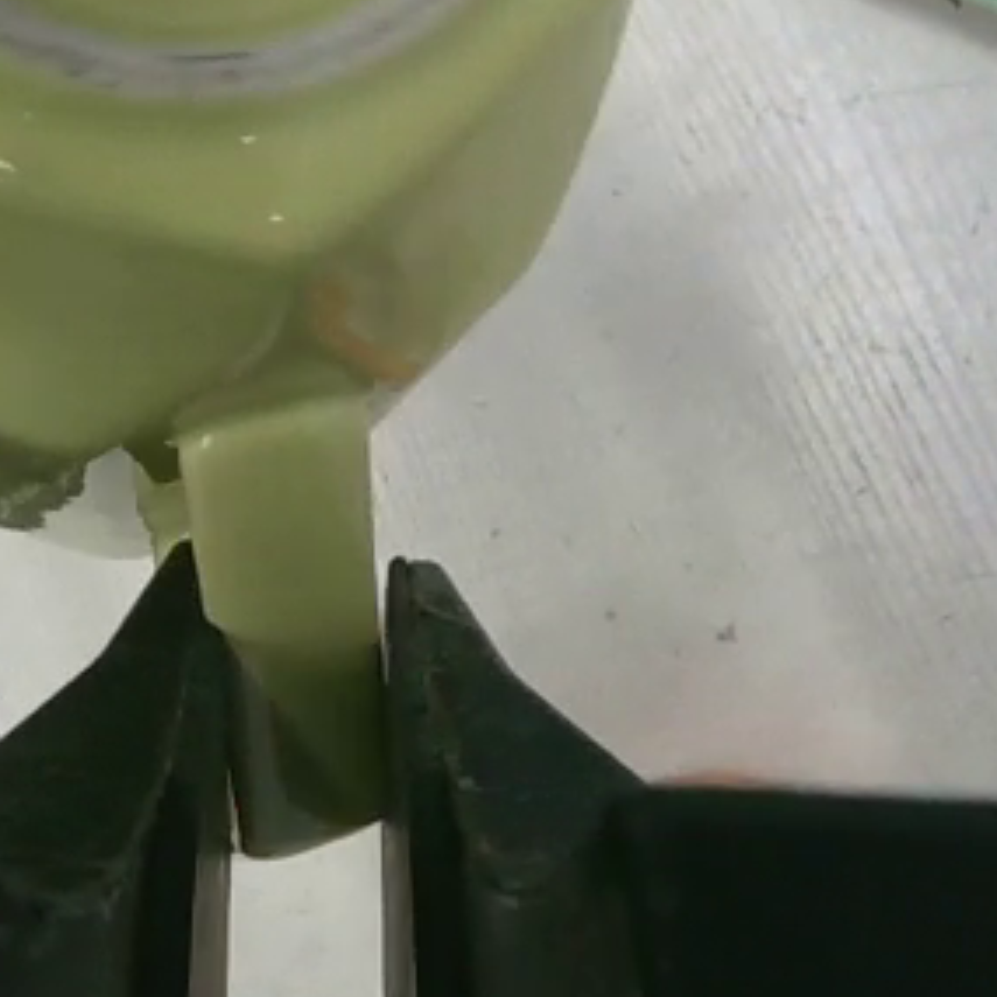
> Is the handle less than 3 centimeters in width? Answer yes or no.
Yes.
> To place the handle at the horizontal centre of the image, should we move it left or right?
Right.
